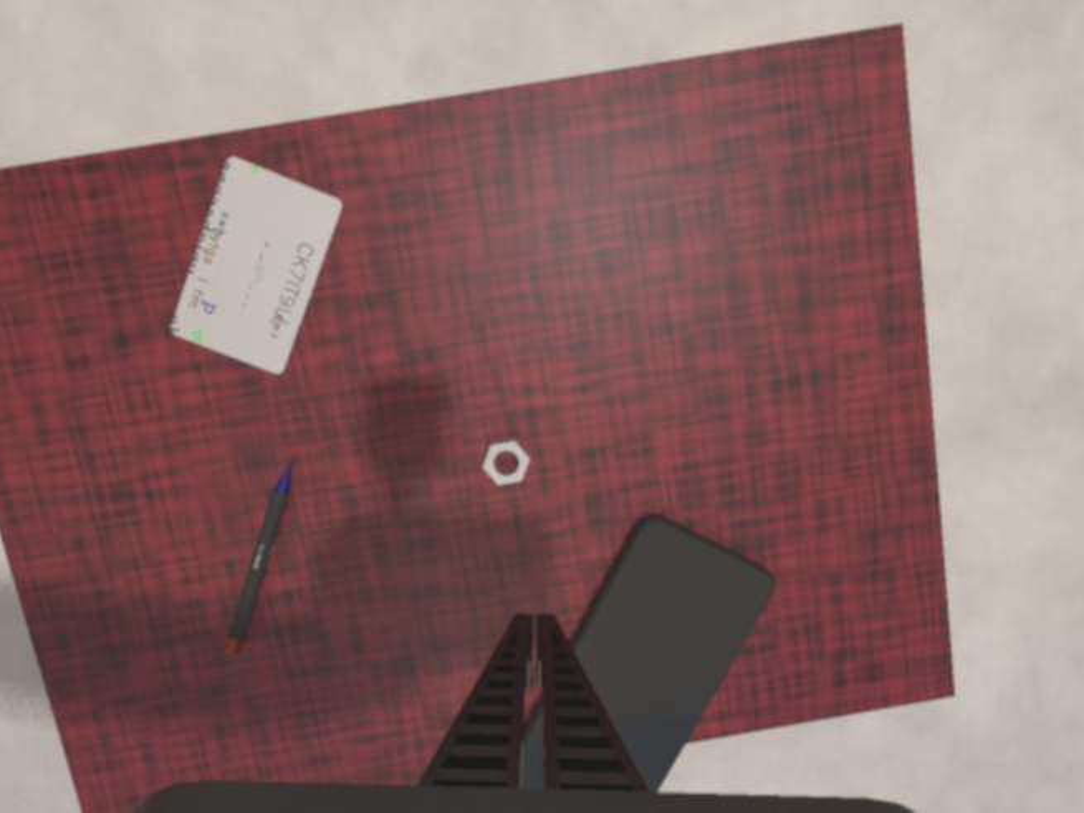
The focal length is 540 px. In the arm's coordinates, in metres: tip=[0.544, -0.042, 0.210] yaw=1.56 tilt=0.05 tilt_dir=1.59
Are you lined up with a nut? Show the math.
Nut: pixel (507, 474)
Where the gripper would land: (524, 476)
Offset right in the image ≈ -0.008 m
Offset up in the image ≈ 0.004 m
Image right, in the arm's axes = (cos(yaw), sin(yaw)) = (cos(1.56), sin(1.56)) = (0.011, 1.000)
Image up, in the arm's axes = (-sin(yaw), cos(yaw)) = (-1.000, 0.011)
Move = offset right × image right + offset up × image up = -0.008 × (0.011, 1.000) + 0.004 × (-1.000, 0.011) = (-0.004, -0.008) m
Goal = tip + move = (0.544, -0.042) + (-0.004, -0.008) = (0.540, -0.050) m
Length of the move = √((-0.004)² + (-0.008)²) = 0.009 m
Lined up (within 0.02 m)? 0.009 < 0.02, so yes
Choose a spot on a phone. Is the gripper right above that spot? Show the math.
Phone: pixel (661, 641)
Where the gripper would land: (524, 476)
Offset right in the image ≈ 0.068 m
Offset up in the image ≈ -0.081 m
Image right, in the arm's axes = (cos(yaw), sin(yaw)) = (cos(1.56), sin(1.56)) = (0.011, 1.000)
Image up, in the arm's axes = (-sin(yaw), cos(yaw)) = (-1.000, 0.011)
Move = offset right × image right + offset up × image up = 0.068 × (0.011, 1.000) + (-0.081) × (-1.000, 0.011) = (0.082, 0.067) m
Goal = tip + move = (0.544, -0.042) + (0.082, 0.067) = (0.626, 0.025) m
Length of the move = √(0.082² + 0.067²) = 0.106 m
Lined up (within 0.02 m)? 0.106 ≥ 0.02, so no
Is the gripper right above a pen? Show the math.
Pen: pixel (259, 563)
Where the gripper would land: (524, 476)
Offset right in the image ≈ -0.126 m
Offset up in the image ≈ -0.040 m
Image right, in the arm's axes = (cos(yaw), sin(yaw)) = (cos(1.56), sin(1.56)) = (0.011, 1.000)
Image up, in the arm's axes = (-sin(yaw), cos(yaw)) = (-1.000, 0.011)
Move = offset right × image right + offset up × image up = -0.126 × (0.011, 1.000) + (-0.040) × (-1.000, 0.011) = (0.039, -0.126) m
Goal = tip + move = (0.544, -0.042) + (0.039, -0.126) = (0.583, -0.168) m
Length of the move = √(0.039² + (-0.126)²) = 0.132 m
Lined up (within 0.02 m)? 0.132 ≥ 0.02, so no
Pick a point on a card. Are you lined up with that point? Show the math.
Card: pixel (255, 265)
Where the gripper would land: (524, 476)
Offset right in the image ≈ -0.124 m
Offset up in the image ≈ 0.100 m
Image right, in the arm's axes = (cos(yaw), sin(yaw)) = (cos(1.56), sin(1.56)) = (0.011, 1.000)
Image up, in the arm's axes = (-sin(yaw), cos(yaw)) = (-1.000, 0.011)
Move = offset right × image right + offset up × image up = -0.124 × (0.011, 1.000) + 0.100 × (-1.000, 0.011) = (-0.101, -0.123) m
Goal = tip + move = (0.544, -0.042) + (-0.101, -0.123) = (0.443, -0.165) m
Length of the move = √((-0.101)² + (-0.123)²) = 0.159 m
Lined up (within 0.02 m)? 0.159 ≥ 0.02, so no
